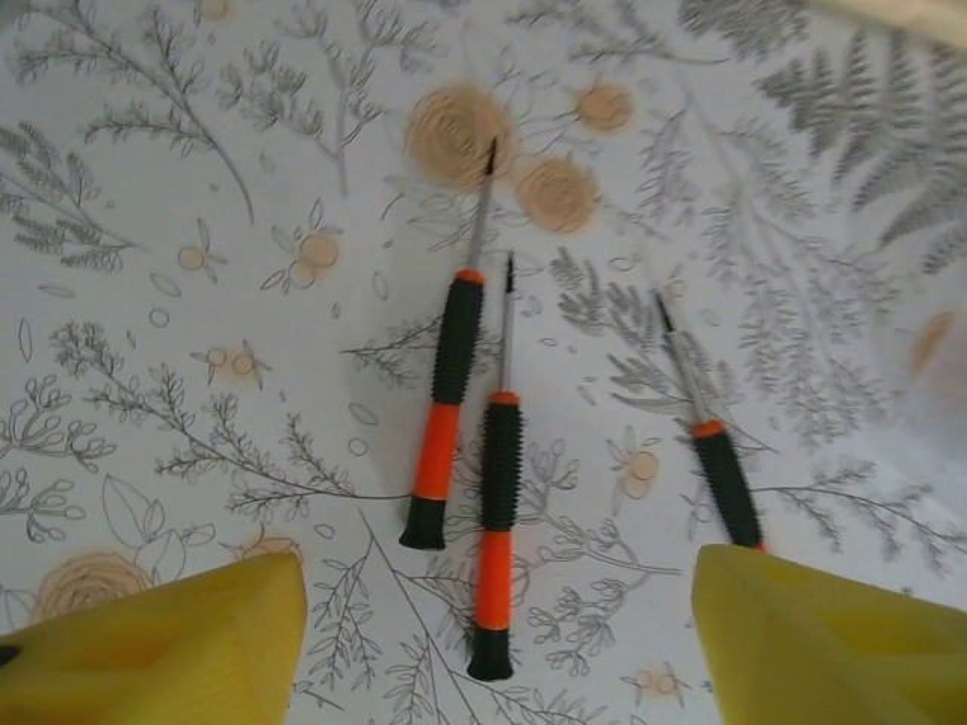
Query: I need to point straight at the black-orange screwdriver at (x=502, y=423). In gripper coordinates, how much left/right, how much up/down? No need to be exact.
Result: right by 2 mm; down by 33 mm
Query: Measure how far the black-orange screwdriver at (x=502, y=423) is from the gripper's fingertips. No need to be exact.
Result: 106 mm
